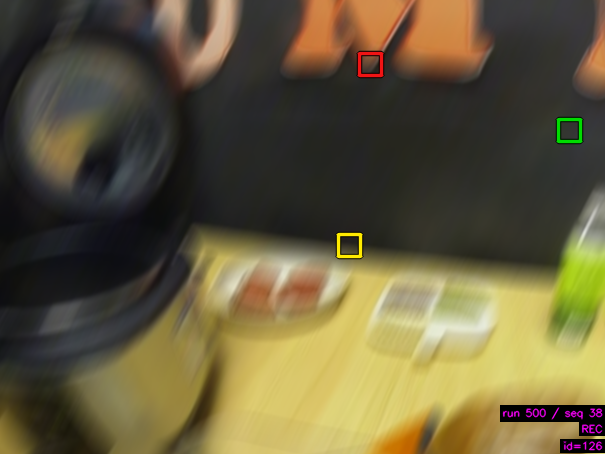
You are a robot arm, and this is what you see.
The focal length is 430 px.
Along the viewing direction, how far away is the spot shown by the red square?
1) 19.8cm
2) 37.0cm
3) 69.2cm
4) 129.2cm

3

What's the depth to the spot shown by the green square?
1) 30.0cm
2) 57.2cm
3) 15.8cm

2

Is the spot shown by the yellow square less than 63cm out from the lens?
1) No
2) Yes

1

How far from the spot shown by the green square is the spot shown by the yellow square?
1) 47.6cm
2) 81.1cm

1

